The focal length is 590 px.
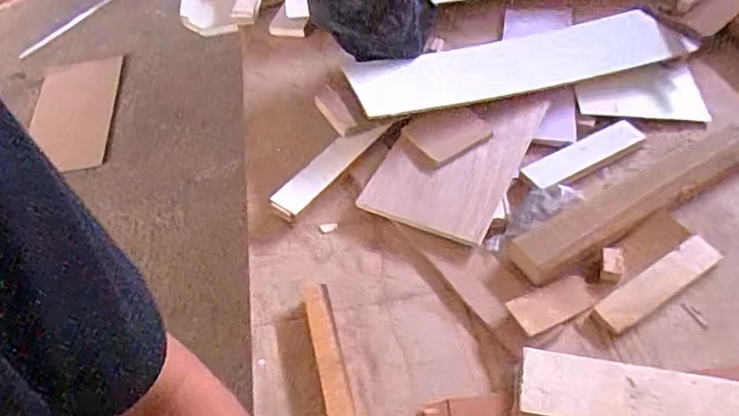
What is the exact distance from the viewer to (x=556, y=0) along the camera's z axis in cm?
109.1

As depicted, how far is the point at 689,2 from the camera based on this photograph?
1.014 metres

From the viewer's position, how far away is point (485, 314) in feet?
2.220

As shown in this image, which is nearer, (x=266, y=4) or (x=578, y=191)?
(x=578, y=191)

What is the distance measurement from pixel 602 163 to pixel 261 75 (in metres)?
0.595

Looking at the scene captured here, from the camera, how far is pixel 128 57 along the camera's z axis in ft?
7.694

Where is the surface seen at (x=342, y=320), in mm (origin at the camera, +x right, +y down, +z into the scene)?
(-32, 133, 702)

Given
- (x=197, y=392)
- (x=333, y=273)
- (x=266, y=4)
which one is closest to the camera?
(x=197, y=392)

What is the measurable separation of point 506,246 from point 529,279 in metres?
0.048

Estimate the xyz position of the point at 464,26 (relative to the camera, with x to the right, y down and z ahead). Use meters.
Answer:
(0.174, -0.332, 1.086)

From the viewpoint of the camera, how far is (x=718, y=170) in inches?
30.48

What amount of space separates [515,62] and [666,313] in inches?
18.65

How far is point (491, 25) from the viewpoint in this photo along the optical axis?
1.076 meters

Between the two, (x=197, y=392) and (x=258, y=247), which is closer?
(x=197, y=392)

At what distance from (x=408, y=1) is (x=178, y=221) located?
117.1cm

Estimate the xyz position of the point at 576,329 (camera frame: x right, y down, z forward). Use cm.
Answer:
(23.0, 13.5, 65.9)

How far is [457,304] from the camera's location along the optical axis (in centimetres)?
69.8

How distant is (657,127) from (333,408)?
0.604 metres

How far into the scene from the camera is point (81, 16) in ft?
8.470

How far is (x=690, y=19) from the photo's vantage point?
1.037m

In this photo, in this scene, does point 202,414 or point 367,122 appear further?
point 367,122

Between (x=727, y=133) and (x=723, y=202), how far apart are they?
0.127 metres

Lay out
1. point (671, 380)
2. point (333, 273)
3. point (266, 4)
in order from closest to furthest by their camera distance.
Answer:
point (671, 380)
point (333, 273)
point (266, 4)
